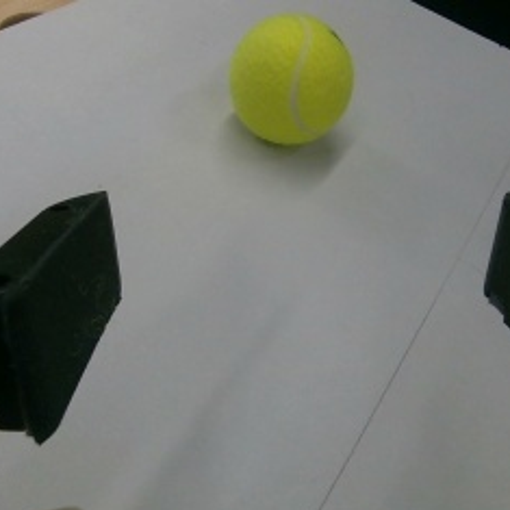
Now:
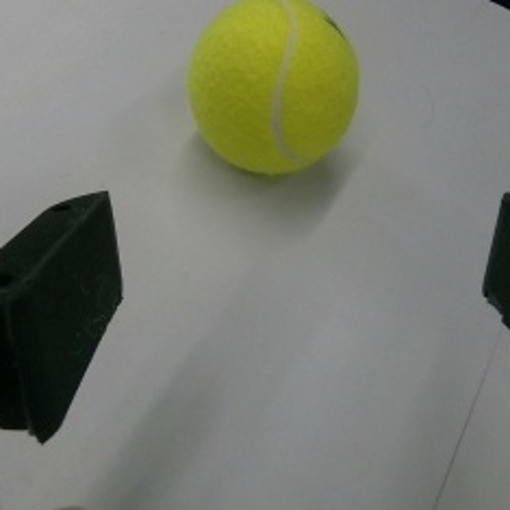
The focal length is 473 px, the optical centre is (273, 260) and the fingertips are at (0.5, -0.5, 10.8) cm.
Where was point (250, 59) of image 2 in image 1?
[277, 56]
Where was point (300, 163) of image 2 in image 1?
[309, 136]
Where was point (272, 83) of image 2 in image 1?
[292, 73]
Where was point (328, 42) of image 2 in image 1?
[331, 47]
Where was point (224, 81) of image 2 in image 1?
[257, 71]
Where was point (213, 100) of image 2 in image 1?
[248, 85]
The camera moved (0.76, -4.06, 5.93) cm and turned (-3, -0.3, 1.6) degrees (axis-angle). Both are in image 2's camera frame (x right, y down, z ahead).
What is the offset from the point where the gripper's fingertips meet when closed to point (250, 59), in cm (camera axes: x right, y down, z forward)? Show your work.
Match in image 1: (277, 56)
Lens distortion: small
With the camera's turn undone = (277, 56) rotated by (3, 0.3, -1.6) degrees = (273, 26)
Parallax in y = 26 - 59 = -33 px
Pixels from centre = 26 - 260 = -234 px
Depth = (focal length · move down - pixels from centre · move ahead) / parallax = (473 · (-4.06) - (-234) · 5.93) / (-33) = (-1920.38 - (-1387.62)) / (-33) = -532.76 / (-33) = 16.1 cm
Right of the camera = (x - centre x) · depth / focal length = (250 - 273) · 16.1 / 473 = -0.8 cm
Down from the camera = (y - centre y) · depth / focal length = (59 - 260) · 16.1 / 473 = -6.8 cm
Offset = (right, down, depth) - fingertips = (-0.8, -6.8, 16.1) - (0.5, -0.5, 10.8) = (-1.3, -6.3, 5.3) cm
Between the fingers? no
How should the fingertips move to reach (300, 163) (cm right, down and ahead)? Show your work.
Match in image 1: (309, 136)
Lens distortion: small
With the camera's turn undone = (309, 136) rotated by (3, 0.3, -1.6) degrees = (308, 108)
Parallax in y = 108 - 163 = -55 px
Pixels from centre = 108 - 260 = -152 px
Depth = (focal length · move down - pixels from centre · move ahead) / parallax = (473 · (-4.06) - (-152) · 5.93) / (-55) = (-1920.38 - (-901.36)) / (-55) = -1019.02 / (-55) = 18.5 cm
Right of the camera = (x - centre x) · depth / focal length = (300 - 273) · 18.5 / 473 = 1.1 cm
Down from the camera = (y - centre y) · depth / focal length = (163 - 260) · 18.5 / 473 = -3.8 cm
Offset = (right, down, depth) - fingertips = (1.1, -3.8, 18.5) - (0.5, -0.5, 10.8) = (0.6, -3.3, 7.7) cm
Between the fingers? no
